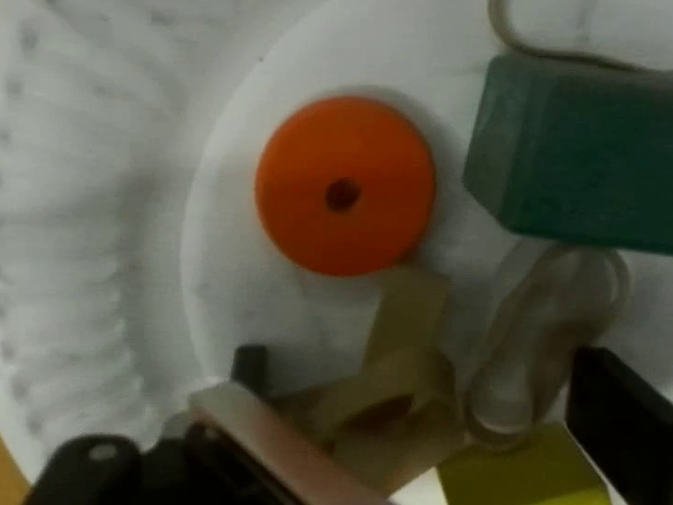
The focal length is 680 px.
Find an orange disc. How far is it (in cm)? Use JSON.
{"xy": [344, 175], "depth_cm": 14.4}
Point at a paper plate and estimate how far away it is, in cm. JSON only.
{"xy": [154, 47], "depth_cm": 13.6}
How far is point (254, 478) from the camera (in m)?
0.100
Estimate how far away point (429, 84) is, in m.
0.143
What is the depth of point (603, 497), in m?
0.147
